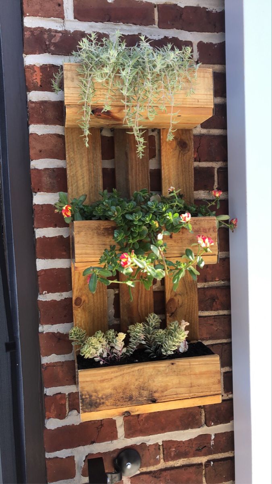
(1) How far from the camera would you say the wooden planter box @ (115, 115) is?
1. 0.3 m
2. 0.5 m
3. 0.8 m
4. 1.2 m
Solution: 4
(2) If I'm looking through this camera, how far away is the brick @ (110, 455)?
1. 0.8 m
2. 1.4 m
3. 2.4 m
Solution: 2
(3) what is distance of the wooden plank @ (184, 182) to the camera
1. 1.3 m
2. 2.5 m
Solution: 1
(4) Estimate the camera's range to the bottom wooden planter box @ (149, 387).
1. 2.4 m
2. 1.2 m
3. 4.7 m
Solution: 2
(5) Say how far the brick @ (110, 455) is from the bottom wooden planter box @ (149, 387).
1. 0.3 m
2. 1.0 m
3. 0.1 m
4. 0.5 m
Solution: 1
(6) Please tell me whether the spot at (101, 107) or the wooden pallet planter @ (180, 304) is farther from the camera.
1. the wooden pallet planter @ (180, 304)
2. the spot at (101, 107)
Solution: 1
